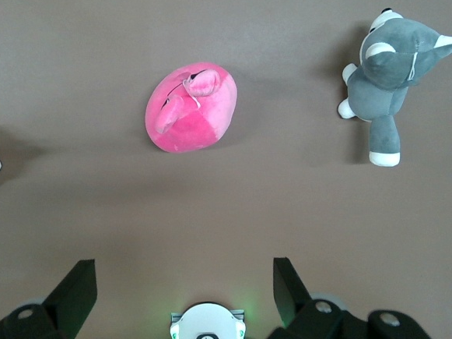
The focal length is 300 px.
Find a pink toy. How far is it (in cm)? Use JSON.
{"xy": [191, 107], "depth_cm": 48.7}
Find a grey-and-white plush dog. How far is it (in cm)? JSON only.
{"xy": [390, 74], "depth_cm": 49.4}
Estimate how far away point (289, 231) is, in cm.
70.3
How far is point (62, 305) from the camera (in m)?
0.114
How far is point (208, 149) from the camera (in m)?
0.657
